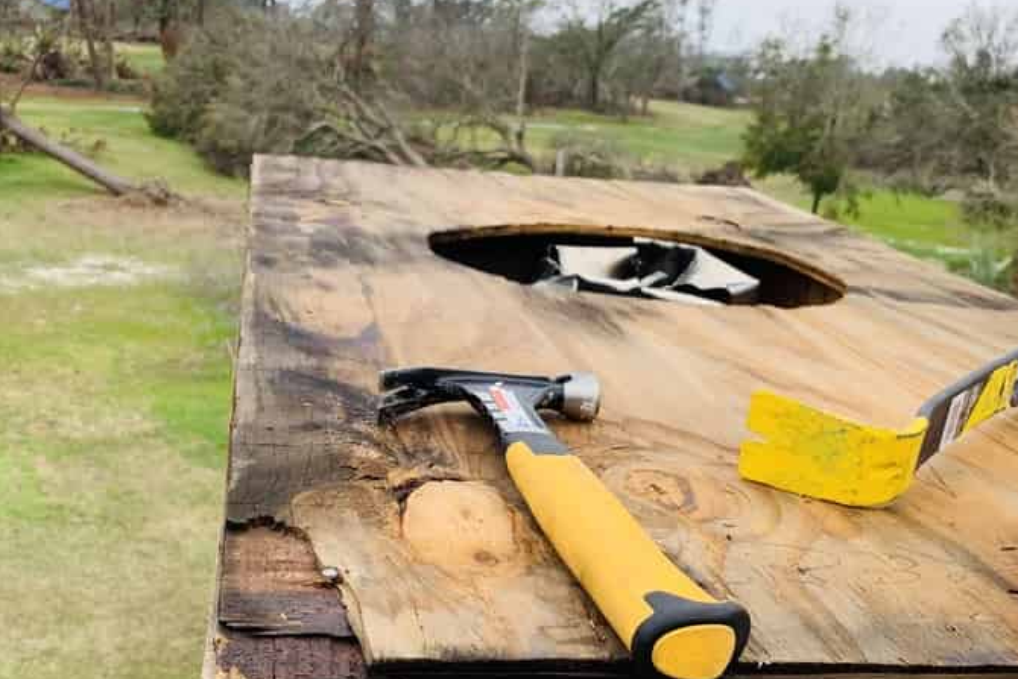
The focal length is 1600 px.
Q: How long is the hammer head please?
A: 12.7 cm.
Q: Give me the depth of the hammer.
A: I'd say 75.7 cm.
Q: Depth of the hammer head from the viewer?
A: Its depth is about 90.6 cm.
